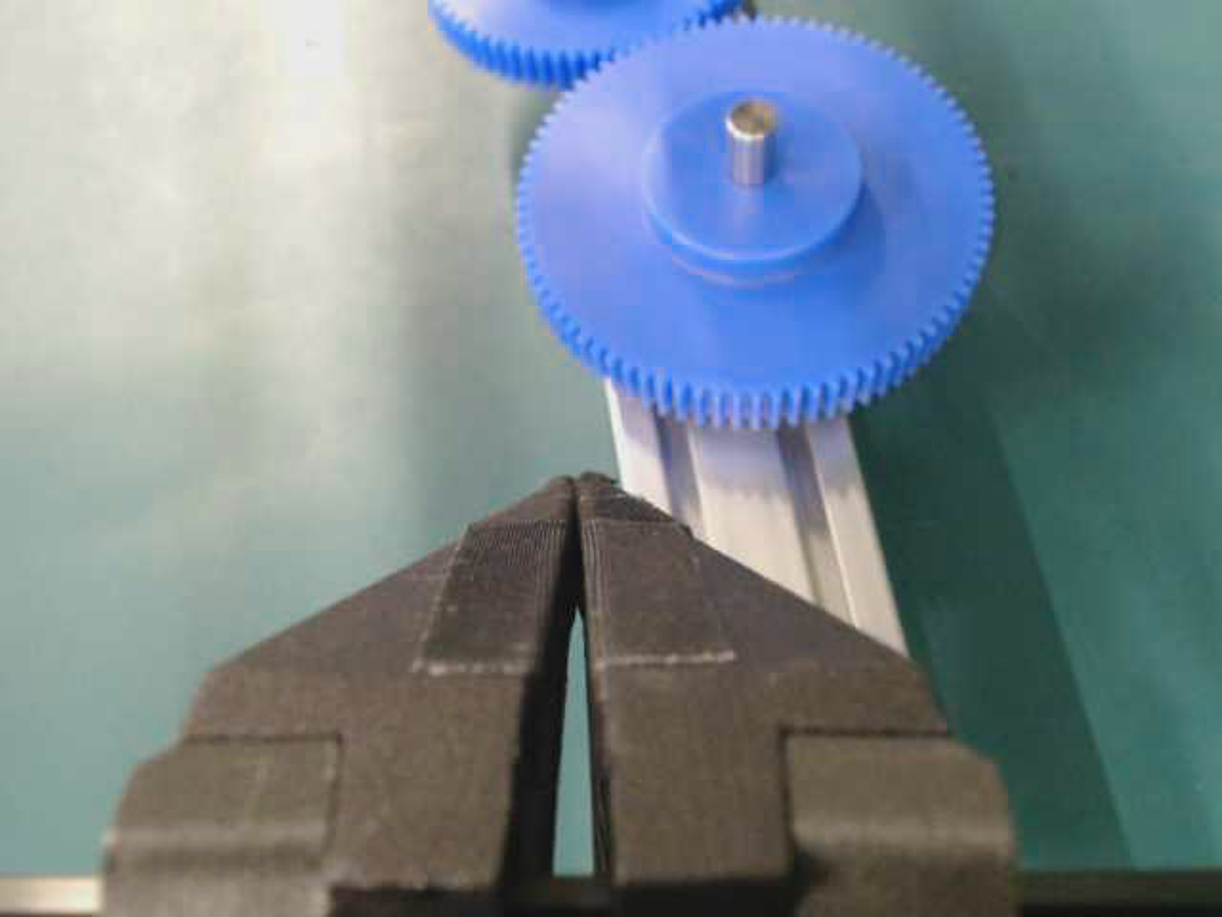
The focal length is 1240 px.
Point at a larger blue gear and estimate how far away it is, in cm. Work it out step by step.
Position in the image: (783, 300)
Opposite edges: (518, 223), (991, 223)
Apparent span = 991 - 518 = 473 px
Physical span: about 11.7 cm
Distance = focal length * physical span / apparent span = 1240 * 11.7 / 473 = 30.7 cm
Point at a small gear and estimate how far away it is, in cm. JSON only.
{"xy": [545, 42], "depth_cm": 35.2}
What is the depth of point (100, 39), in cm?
43.1
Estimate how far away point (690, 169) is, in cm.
30.6
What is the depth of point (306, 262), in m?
0.38
